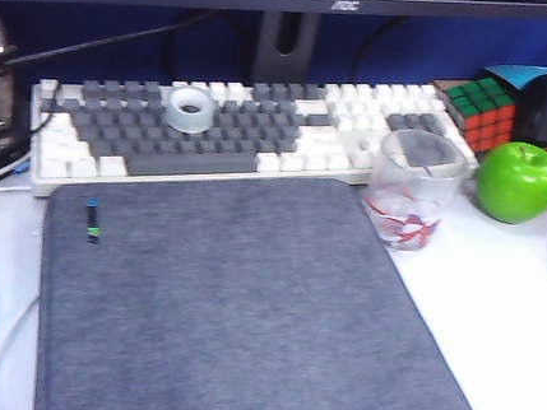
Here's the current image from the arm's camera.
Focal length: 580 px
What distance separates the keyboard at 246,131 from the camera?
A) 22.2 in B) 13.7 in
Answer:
A)
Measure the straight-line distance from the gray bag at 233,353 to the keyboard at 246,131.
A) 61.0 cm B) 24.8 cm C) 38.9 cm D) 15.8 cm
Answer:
B)
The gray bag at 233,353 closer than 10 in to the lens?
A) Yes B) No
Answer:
B)
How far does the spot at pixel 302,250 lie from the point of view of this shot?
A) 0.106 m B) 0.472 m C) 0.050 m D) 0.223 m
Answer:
B)
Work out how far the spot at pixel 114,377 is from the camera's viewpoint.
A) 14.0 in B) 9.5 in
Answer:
A)
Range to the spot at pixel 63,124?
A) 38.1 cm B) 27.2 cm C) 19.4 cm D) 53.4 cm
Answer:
D)
